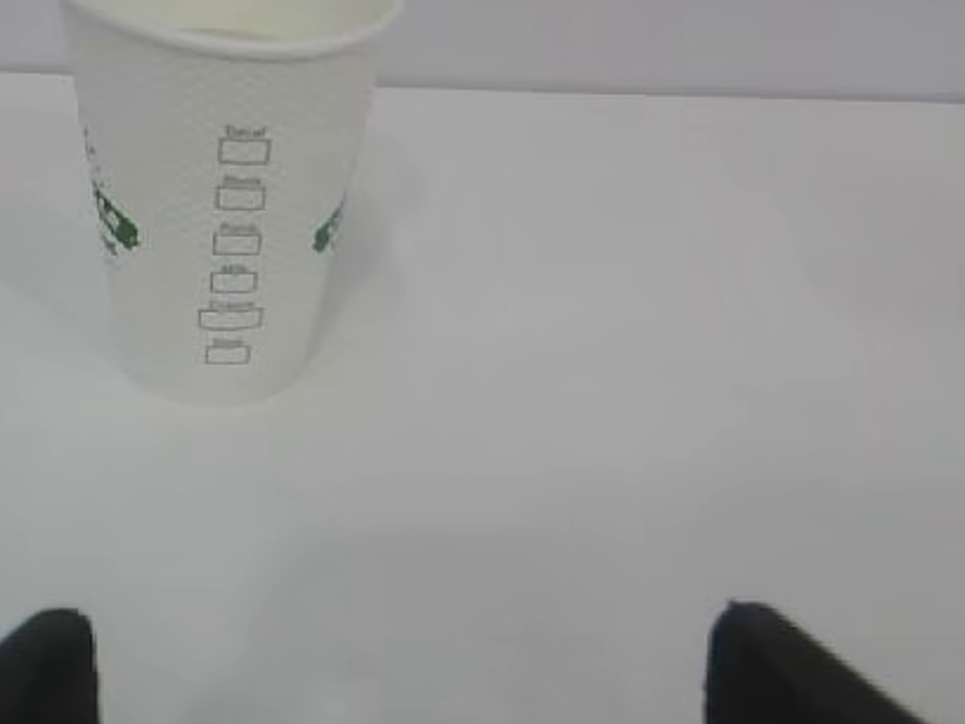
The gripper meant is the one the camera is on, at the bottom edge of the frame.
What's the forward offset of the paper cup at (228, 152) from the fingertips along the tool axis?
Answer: around 174 millimeters
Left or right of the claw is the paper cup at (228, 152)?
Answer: left
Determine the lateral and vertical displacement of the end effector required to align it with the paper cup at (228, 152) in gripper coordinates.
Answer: left by 41 millimeters / up by 30 millimeters
